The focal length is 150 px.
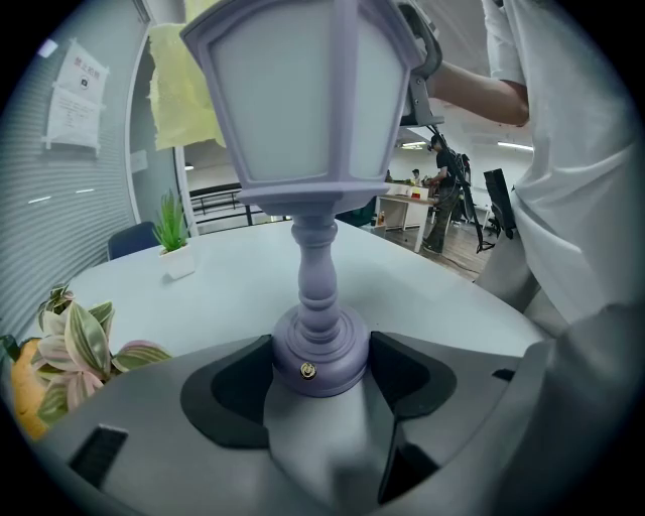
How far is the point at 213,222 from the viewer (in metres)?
1.998

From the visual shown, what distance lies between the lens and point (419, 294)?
16.4cm

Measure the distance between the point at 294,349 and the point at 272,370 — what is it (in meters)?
0.046

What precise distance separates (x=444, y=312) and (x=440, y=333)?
0.033m

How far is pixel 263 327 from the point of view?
0.415ft

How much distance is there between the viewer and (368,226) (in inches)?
93.27

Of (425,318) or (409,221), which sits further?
(409,221)

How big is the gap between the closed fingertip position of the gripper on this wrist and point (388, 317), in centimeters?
6.3

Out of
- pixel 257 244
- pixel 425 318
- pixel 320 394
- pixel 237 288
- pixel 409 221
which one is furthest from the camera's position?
pixel 409 221

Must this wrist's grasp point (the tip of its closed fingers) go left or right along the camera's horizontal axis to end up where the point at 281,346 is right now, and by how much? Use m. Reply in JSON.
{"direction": "left", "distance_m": 0.037}

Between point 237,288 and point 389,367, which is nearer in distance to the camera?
point 389,367

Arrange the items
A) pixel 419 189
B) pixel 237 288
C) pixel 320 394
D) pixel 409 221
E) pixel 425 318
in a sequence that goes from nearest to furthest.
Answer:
pixel 320 394, pixel 425 318, pixel 237 288, pixel 419 189, pixel 409 221

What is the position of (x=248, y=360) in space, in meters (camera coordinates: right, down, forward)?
(-0.042, 0.058, 0.072)

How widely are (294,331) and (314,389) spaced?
0.126 ft

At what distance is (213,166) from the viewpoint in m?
2.089

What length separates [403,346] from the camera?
0.075m

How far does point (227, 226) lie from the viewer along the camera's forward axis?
2.132 meters

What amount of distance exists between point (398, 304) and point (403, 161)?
4.360 metres

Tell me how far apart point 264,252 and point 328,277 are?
0.221 metres

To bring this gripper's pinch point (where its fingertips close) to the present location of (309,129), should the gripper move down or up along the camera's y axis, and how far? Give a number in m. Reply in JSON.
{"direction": "up", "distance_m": 0.094}

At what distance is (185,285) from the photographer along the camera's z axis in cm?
17.3

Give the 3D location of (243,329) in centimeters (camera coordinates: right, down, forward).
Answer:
(-7.1, 6.5, 12.2)

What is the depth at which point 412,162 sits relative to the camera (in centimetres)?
313.3

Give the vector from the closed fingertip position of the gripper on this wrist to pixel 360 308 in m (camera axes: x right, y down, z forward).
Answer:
(0.032, -0.001, 0.039)

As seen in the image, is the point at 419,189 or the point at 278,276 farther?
the point at 419,189

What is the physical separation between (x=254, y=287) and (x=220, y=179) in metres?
3.047

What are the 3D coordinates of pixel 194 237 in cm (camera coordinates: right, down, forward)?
(-38.4, -6.3, 37.6)
